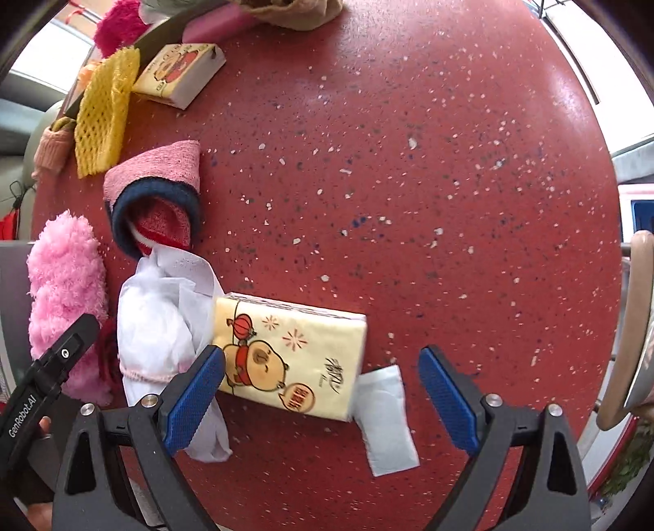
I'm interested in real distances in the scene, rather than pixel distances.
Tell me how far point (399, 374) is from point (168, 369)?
118mm

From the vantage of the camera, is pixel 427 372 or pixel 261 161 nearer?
pixel 427 372

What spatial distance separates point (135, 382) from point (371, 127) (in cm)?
18.1

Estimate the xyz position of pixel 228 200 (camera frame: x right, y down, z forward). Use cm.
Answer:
(-5.4, -4.6, 13.5)

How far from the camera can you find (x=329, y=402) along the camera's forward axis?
111mm

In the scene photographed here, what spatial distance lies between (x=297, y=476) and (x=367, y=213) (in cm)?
18.4

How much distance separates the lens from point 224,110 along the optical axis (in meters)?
0.132

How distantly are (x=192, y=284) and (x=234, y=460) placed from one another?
0.474 feet

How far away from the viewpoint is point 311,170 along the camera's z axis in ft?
0.418

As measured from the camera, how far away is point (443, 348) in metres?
0.124

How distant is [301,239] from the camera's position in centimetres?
13.1

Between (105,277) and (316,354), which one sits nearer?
(316,354)

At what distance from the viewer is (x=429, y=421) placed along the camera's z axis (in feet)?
0.419

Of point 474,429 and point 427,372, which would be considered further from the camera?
point 427,372

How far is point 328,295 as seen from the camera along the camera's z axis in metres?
0.130

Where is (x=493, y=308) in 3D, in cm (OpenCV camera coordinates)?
(9.9, 1.7, 11.9)

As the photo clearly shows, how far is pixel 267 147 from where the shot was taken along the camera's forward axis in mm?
130

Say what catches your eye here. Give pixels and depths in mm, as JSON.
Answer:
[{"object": "red speckled table", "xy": [408, 183], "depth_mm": 121}]
